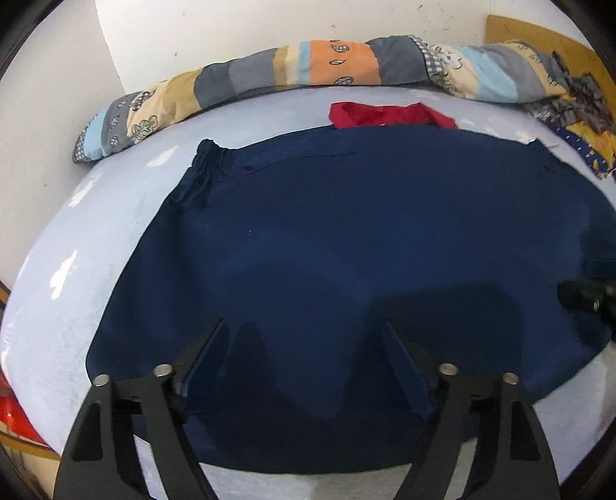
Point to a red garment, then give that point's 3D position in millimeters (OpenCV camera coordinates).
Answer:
(385,115), at (112, -203, 283)

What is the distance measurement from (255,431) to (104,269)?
0.813 feet

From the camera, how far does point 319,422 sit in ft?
0.30

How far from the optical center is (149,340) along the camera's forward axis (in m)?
0.12

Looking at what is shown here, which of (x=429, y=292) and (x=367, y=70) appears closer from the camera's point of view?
(x=429, y=292)

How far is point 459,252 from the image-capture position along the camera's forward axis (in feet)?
0.43

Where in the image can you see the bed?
(96, 246)

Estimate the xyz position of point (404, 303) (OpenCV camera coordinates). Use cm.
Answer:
(5.3, 2.5, 11.8)

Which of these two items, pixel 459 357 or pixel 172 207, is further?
pixel 172 207

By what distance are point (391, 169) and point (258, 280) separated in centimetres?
13.9

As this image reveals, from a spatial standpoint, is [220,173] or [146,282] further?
[220,173]

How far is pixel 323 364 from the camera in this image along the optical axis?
0.11 metres

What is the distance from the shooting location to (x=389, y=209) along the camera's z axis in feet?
0.51

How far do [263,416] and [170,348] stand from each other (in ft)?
0.22

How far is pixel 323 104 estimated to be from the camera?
1.259ft

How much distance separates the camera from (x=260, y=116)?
39.3 cm

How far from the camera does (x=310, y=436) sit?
86mm

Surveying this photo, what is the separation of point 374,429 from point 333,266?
93 mm

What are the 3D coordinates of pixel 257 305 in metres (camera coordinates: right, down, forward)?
(-0.029, 0.028, 0.134)
